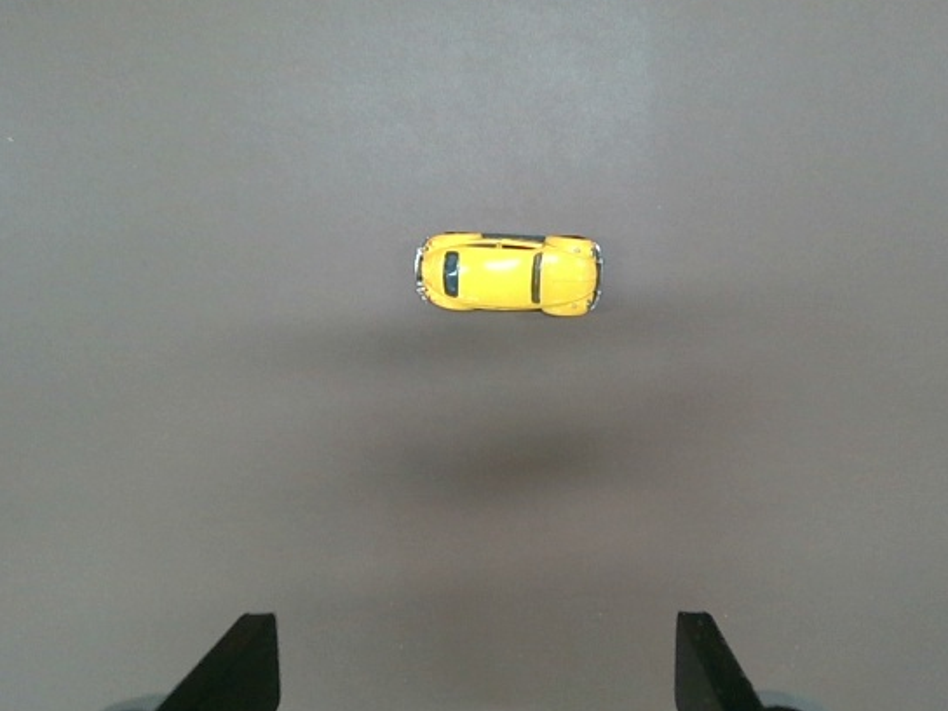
How long is it, the yellow beetle car @ (506,272)? Reply in plain English. Around 4.3 inches, longest side.
How wide do my fingers need to spread to hold the yellow beetle car @ (506,272)? Reply in plain English. Something like 1.7 inches.
Can you tell how far the yellow beetle car @ (506,272) is from the camera? Reply in plain English. Estimated at 15.0 inches.
